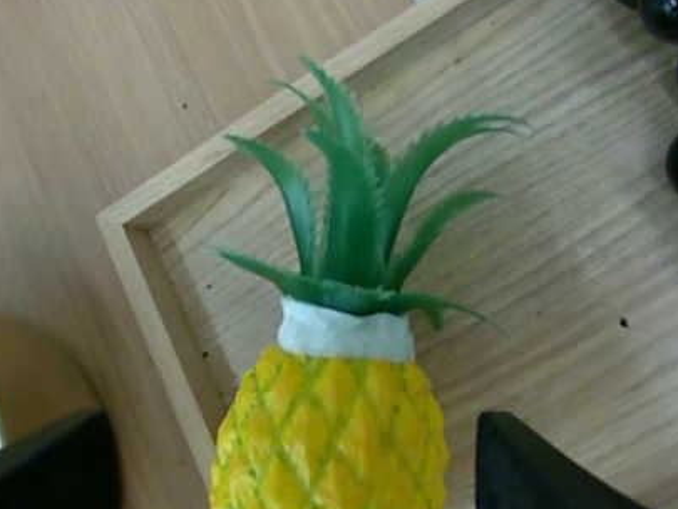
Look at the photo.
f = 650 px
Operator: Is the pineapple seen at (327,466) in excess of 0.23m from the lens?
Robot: no
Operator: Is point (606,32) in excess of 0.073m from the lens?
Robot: yes
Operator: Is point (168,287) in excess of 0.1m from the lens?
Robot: yes
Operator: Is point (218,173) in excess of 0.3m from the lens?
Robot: no
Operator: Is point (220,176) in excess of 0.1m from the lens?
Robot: yes
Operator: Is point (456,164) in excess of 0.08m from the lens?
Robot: yes
